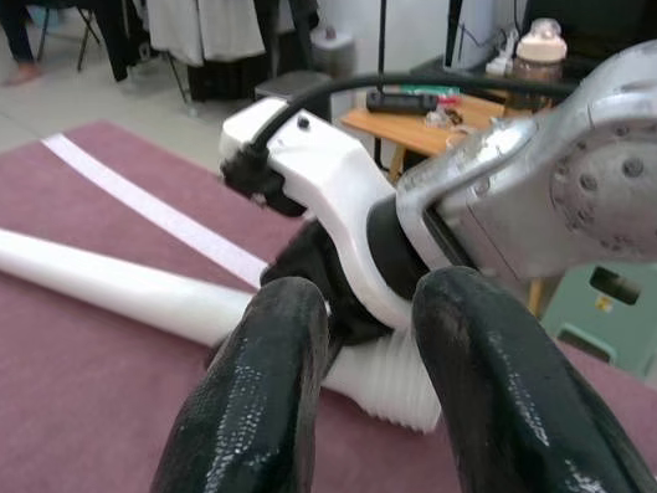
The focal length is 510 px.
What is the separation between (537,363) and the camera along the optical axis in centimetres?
6.3

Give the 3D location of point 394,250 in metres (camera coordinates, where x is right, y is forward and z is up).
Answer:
(0.026, 0.200, -0.001)

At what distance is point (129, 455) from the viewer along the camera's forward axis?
0.273m

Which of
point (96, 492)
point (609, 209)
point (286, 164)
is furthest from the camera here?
point (96, 492)

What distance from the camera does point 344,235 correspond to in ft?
0.664

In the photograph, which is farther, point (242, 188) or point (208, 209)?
point (208, 209)

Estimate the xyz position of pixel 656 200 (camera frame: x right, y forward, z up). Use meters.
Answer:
(0.095, 0.146, 0.013)

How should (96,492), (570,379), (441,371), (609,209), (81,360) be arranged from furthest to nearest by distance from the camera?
(81,360) > (96,492) > (609,209) > (441,371) > (570,379)

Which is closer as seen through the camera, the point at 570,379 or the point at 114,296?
the point at 570,379

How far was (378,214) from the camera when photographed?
8.13 inches

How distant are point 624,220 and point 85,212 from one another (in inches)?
18.53

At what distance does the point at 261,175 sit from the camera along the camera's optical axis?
203 mm

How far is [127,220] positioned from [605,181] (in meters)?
0.423

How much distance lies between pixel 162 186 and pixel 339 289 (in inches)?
14.14

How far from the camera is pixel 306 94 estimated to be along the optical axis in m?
0.199

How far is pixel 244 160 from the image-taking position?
0.198m

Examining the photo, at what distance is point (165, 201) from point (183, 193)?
0.064ft

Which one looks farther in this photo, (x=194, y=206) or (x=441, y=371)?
(x=194, y=206)

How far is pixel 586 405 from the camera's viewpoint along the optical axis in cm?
5.9

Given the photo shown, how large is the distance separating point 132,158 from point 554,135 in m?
0.510

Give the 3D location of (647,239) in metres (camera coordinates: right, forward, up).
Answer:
(0.099, 0.156, 0.002)

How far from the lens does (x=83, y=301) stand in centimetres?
38.4

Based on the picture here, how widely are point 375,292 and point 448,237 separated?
3.6 centimetres
